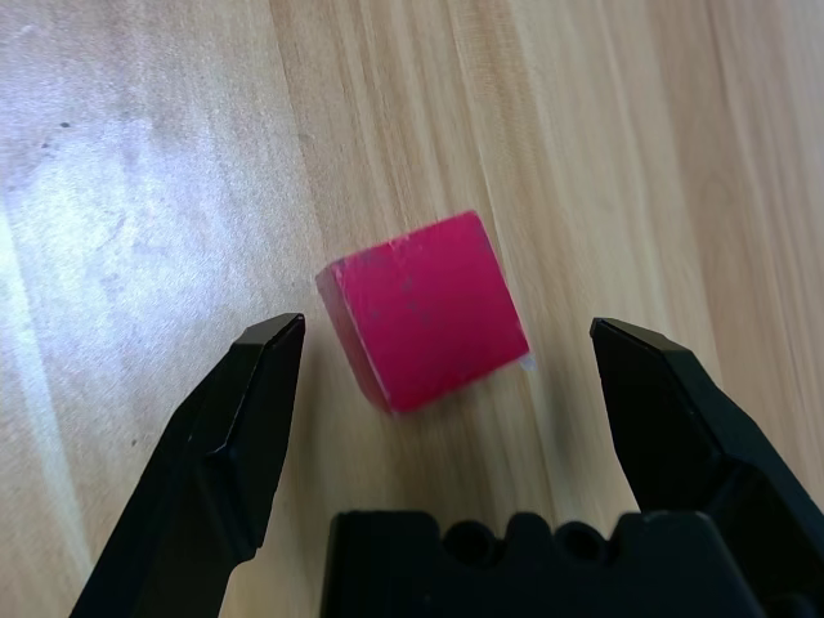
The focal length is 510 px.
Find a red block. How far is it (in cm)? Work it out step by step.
Pixel: (419, 305)
Endpoints: (394, 240), (454, 389)
Size in pixels = sqrt((454 - 394)^2 + (389 - 240)^2) = 161 px
True size ≈ 3.6 cm
Depth = focal length * true size / size in pixels = 510 * 3.6 / 161 = 11.4 cm
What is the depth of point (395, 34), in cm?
16.5
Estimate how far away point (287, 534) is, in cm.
14.7
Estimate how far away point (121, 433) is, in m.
0.138
